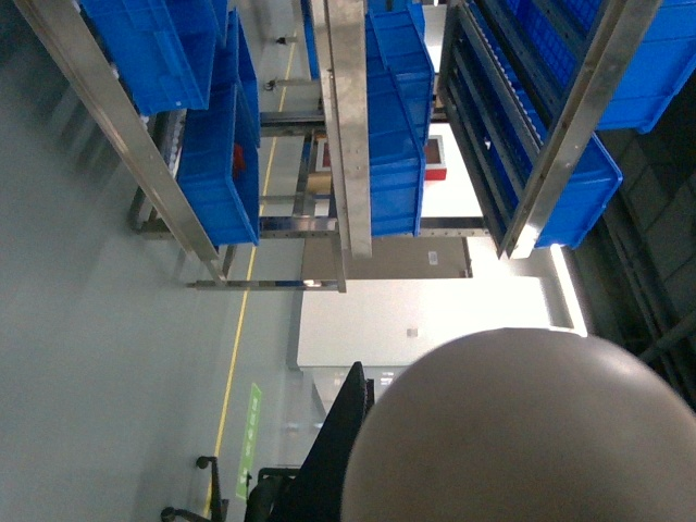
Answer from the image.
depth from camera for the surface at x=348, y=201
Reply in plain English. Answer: Measured from the camera, the surface at x=348, y=201 is 126.6 cm away.
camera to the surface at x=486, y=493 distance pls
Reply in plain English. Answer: The depth of the surface at x=486, y=493 is 6.7 cm.
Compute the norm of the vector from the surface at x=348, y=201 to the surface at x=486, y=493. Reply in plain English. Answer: Going straight from the surface at x=348, y=201 to the surface at x=486, y=493 covers 122.5 cm.
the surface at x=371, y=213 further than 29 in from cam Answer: Yes.
